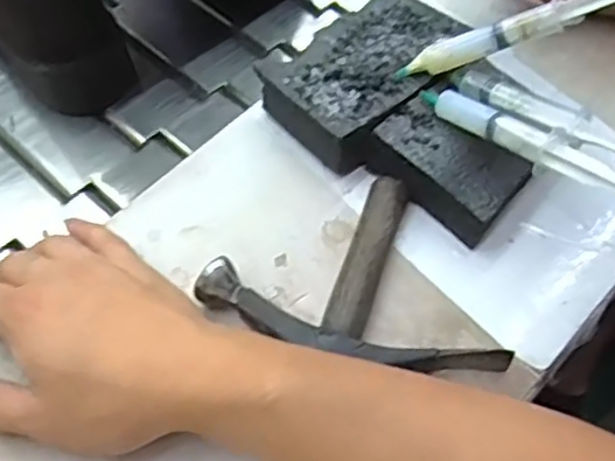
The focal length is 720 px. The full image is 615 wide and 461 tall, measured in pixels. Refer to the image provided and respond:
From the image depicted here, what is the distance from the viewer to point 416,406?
0.311 meters

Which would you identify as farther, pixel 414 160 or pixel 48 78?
pixel 48 78

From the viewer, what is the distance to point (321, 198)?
1.471ft

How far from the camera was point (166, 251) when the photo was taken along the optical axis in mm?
429

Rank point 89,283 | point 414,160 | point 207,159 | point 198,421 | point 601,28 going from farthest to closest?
point 601,28 > point 207,159 > point 414,160 > point 89,283 > point 198,421

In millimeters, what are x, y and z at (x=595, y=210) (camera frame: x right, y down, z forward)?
(179, -12, 439)

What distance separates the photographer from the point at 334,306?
15.33 inches

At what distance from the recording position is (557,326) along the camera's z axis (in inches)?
15.84

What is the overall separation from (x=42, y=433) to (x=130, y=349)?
0.058 meters

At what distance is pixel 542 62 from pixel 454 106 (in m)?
0.132

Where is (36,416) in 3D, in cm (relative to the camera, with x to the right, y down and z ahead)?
(-12.3, 8.5, 33.3)

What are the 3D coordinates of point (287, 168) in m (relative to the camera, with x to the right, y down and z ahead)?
(-0.012, -0.038, 0.460)

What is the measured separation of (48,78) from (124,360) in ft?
0.989

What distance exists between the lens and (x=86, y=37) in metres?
0.516

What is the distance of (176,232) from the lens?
0.436 m

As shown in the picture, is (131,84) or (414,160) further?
(131,84)

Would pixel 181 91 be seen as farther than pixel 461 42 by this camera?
Yes

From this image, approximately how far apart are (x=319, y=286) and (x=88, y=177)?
21.1 centimetres

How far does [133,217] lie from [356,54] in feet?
0.576

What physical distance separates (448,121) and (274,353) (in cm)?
18.8

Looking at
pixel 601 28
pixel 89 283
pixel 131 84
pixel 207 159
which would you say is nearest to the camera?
pixel 89 283

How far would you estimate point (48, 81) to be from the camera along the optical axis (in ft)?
1.806

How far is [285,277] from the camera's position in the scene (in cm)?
41.9
